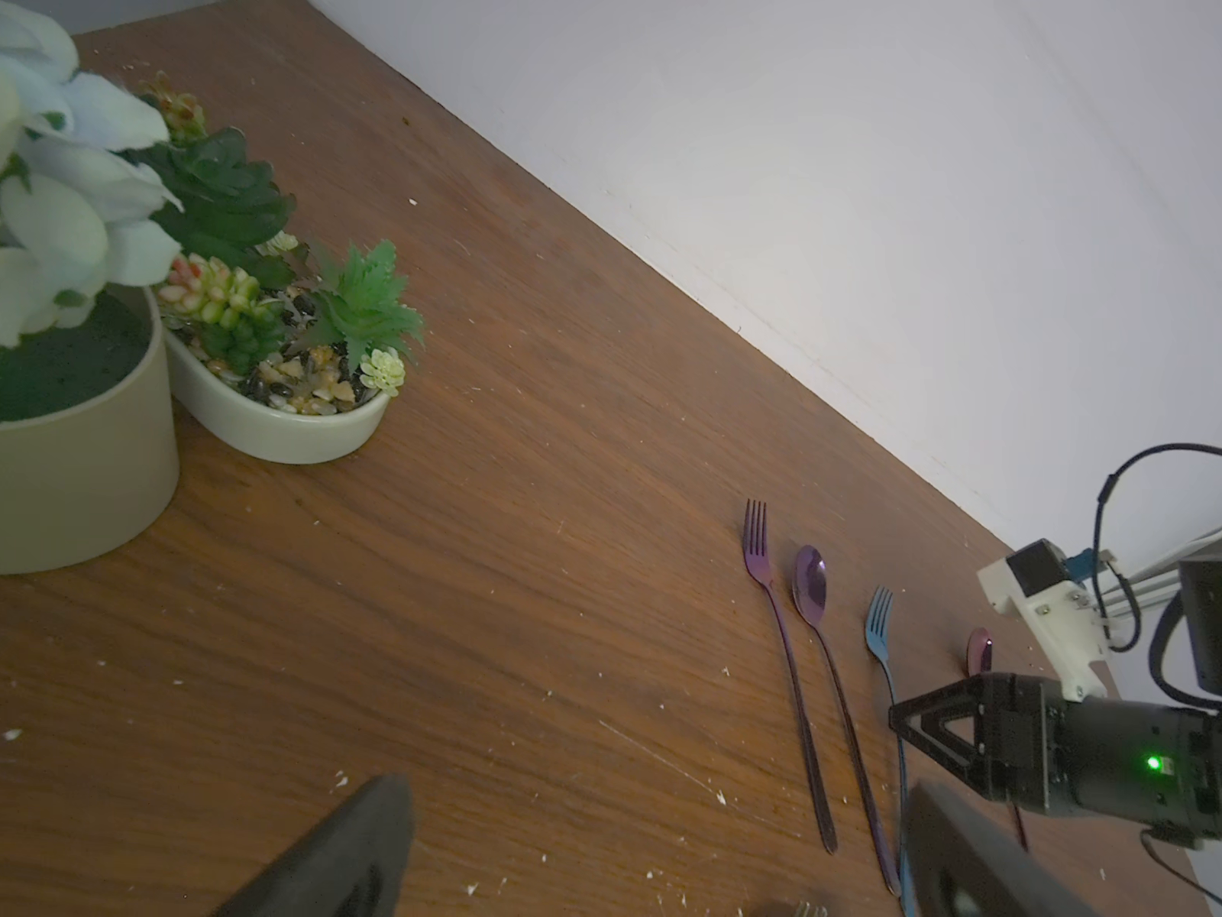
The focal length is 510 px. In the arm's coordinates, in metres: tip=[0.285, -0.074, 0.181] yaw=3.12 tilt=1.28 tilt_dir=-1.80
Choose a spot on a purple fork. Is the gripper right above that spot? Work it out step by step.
Purple fork: pixel (755, 517)
Spot straight below the gripper: (396, 892)
Error right in the picture ≈ 0.212 m
Error up in the picture ≈ 0.260 m
Picture right, in the arm's axes = (cos(yaw), sin(yaw)) = (cos(3.12), sin(3.12)) = (-1.000, 0.022)
Picture up, in the arm's axes = (-sin(yaw), cos(yaw)) = (-0.022, -1.000)
Move = error right * picture right + error up * picture up = 0.212 * (-1.000, 0.022) + 0.260 * (-0.022, -1.000) = (-0.218, -0.255) m
Goal = tip + move = (0.285, -0.074) + (-0.218, -0.255) = (0.067, -0.329) m
Length of the move = sqrt((-0.218)^2 + (-0.255)^2) = 0.335 m
Lined up (within 0.02 m)? 0.335 >= 0.02, so no
